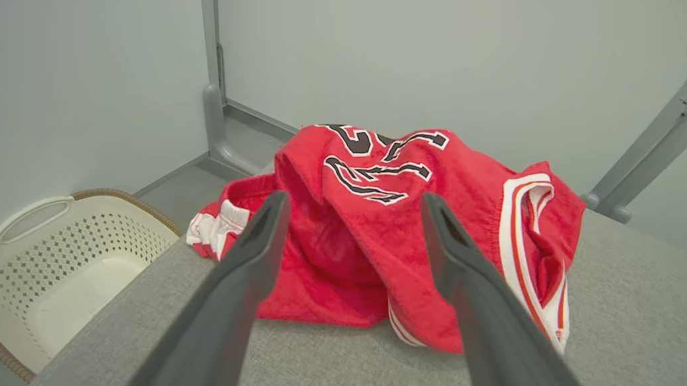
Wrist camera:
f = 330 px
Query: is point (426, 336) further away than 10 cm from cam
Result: Yes.
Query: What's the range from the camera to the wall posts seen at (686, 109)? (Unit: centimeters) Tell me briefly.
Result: From the viewpoint of this photo, the wall posts seen at (686, 109) is 52.3 cm away.
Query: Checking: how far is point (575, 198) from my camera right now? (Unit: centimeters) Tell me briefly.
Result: The camera is separated from point (575, 198) by 30.8 cm.
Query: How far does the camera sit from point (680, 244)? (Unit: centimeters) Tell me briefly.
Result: The depth of point (680, 244) is 64.9 cm.
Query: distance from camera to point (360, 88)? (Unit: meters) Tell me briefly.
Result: Measured from the camera, point (360, 88) is 0.760 m away.
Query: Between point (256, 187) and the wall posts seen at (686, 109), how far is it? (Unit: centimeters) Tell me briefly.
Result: The straight-line distance between the wall posts seen at (686, 109) and point (256, 187) is 71.8 cm.
